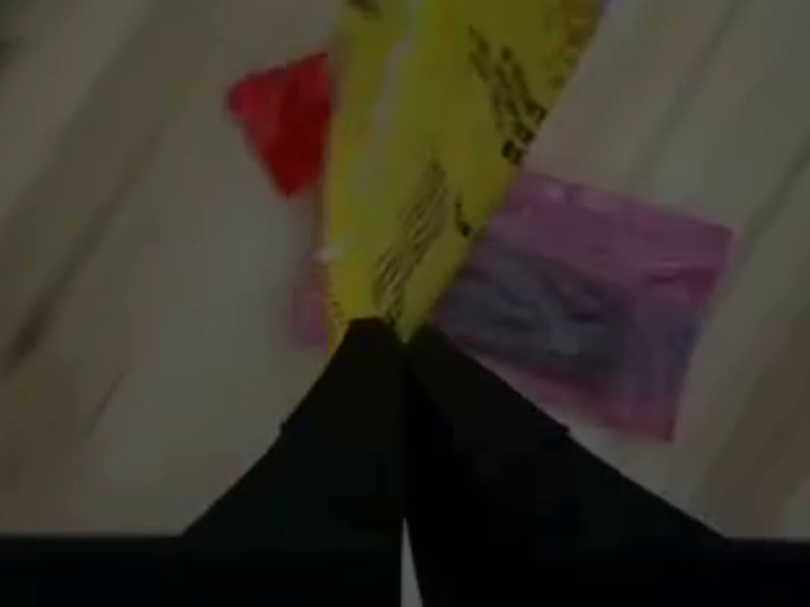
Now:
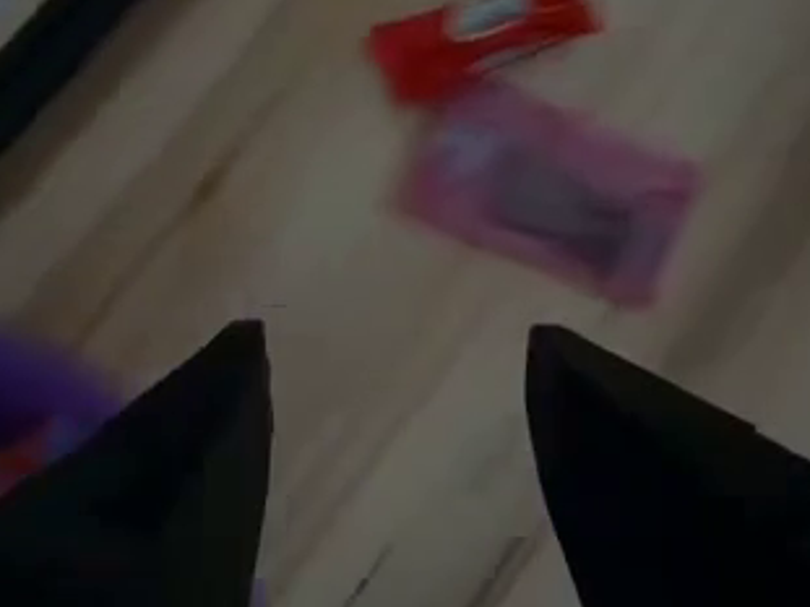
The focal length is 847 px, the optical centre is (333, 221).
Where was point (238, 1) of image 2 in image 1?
[59, 64]
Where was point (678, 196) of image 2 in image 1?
[704, 274]
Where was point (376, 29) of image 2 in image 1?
[250, 83]
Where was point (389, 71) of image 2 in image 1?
[268, 143]
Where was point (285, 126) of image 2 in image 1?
[134, 230]
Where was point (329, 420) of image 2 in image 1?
out of view
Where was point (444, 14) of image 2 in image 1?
[339, 53]
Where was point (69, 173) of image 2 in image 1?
out of view
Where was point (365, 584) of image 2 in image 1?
out of view
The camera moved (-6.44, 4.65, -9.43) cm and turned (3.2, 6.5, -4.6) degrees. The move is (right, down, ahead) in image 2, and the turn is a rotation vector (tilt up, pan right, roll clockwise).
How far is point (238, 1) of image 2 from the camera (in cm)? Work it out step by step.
In image 1: (59, 64)
Lens distortion: small
With the camera's turn undone = (59, 64) rotated by (-3.2, -6.5, 4.6) degrees = (-36, 81)
Disparity in x = -36 − 238 = -274 px
Pixels from centre = -36 − 333 = -369 px
Depth = (focal length × move right − pixels from centre × move ahead) / disparity = (847 × (-6.44) − (-369) × (-9.43)) / (-274) = (-5454.68 − 3479.67) / (-274) = -8934.35 / (-274) = 32.6 cm
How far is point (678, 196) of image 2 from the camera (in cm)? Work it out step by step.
In image 1: (704, 274)
Lens distortion: small
With the camera's turn undone = (704, 274) rotated by (-3.2, -6.5, 4.6) degrees = (589, 343)
Disparity in y = 343 − 196 = 147 px
Pixels from centre = 343 − 221 = 122 px
Depth = (focal length × move down − pixels from centre × move ahead) / disparity = (847 × 4.65 − 122 × (-9.43)) / 147 = (3938.55 − (-1150.46)) / 147 = 5089.01 / 147 = 34.6 cm
